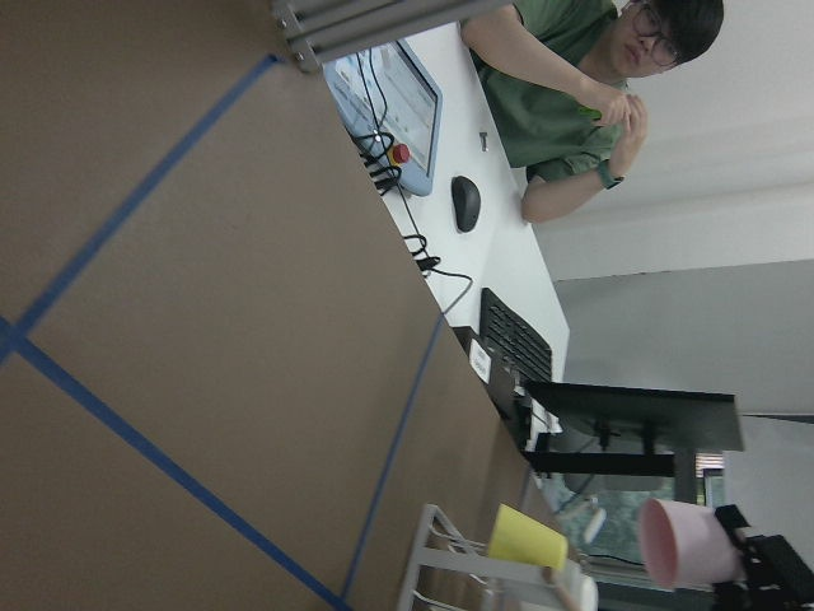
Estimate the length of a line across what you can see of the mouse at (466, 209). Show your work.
True size ≈ 9.5 cm
Endpoints: (466, 177), (466, 232)
Apparent size = 232 - 177 = 55 px
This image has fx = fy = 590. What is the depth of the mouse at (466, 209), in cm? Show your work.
Distance from the camera = focal length * true size / apparent size = 590 * 9.5 / 55 = 101.9 cm
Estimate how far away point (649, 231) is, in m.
2.409
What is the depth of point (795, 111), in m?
2.311
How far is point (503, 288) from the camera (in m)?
1.171
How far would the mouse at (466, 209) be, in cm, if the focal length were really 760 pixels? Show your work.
Distance from the camera = focal length * true size / apparent size = 760 * 9.5 / 55 = 131.3 cm
